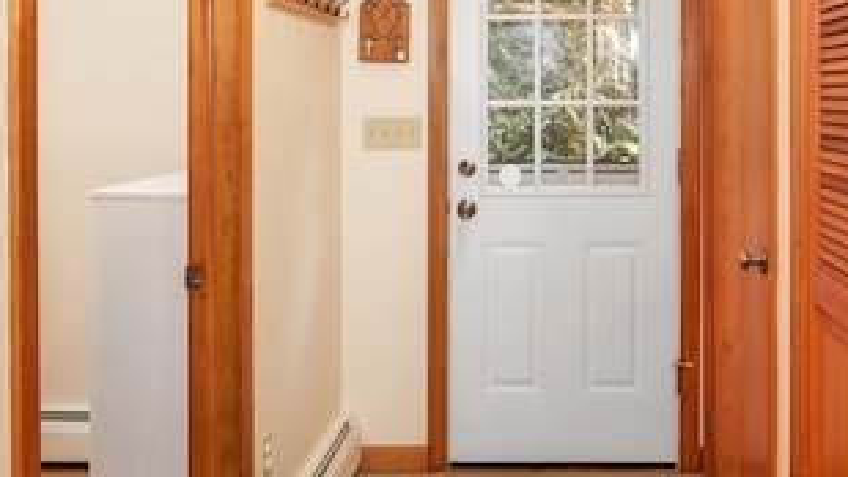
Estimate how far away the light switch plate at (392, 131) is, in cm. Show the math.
Endpoints: (361, 134), (422, 133)
Actual size ≈ 21.3 cm
Apparent size = sqrt((422 - 361)^2 + (134 - 133)^2) = 61 px
Focal length ≈ 910 px
Depth = focal length * actual size / apparent size = 910 * 21.3 / 61 = 317.8 cm
